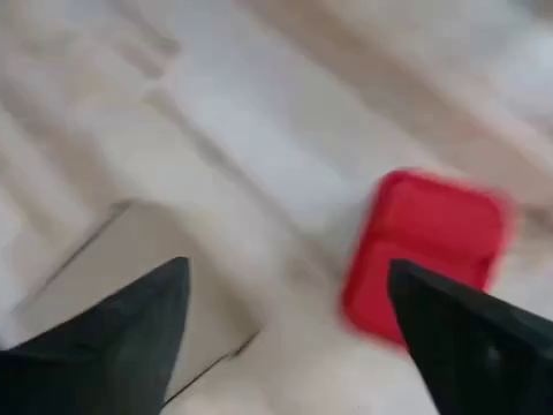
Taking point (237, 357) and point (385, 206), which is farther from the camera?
point (237, 357)

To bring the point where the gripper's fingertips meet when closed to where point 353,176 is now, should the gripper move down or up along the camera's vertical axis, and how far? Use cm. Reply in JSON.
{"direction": "up", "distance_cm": 3.7}

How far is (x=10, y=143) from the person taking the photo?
0.284 metres

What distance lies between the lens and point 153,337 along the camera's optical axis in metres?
0.077

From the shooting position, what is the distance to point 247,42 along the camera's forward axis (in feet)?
0.794

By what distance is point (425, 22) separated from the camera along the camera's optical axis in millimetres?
219

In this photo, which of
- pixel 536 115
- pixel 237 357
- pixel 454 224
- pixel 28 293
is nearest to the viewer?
pixel 454 224

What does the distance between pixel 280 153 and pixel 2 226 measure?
0.231 metres

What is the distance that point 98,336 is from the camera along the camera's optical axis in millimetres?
60

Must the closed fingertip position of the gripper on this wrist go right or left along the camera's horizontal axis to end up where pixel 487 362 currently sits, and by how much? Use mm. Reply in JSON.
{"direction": "right", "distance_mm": 34}

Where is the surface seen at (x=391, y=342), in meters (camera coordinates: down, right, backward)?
(0.051, 0.043, -0.142)

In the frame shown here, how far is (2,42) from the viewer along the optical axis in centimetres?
28.7

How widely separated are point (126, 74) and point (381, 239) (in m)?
0.218

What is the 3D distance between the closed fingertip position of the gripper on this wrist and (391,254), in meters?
0.050

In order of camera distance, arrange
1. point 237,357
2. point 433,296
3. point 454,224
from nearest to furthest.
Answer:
point 433,296 → point 454,224 → point 237,357

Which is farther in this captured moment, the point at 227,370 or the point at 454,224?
the point at 227,370

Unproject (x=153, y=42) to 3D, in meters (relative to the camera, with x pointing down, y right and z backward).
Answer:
(-0.116, -0.086, -0.257)

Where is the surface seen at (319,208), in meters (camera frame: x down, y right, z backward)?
(0.000, 0.026, -0.231)

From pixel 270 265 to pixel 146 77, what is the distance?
6.15 inches

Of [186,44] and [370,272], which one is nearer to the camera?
[370,272]

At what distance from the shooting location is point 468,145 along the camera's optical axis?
213 millimetres

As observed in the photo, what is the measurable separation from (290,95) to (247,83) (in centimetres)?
3.0

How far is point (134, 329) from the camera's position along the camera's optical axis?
6.7cm

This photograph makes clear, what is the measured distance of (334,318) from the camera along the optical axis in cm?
22.8

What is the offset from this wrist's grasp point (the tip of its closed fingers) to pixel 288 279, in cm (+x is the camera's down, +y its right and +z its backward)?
(2.6, 0.3, -12.5)

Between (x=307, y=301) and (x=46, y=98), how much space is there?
0.246m

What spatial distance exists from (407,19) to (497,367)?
0.209 metres
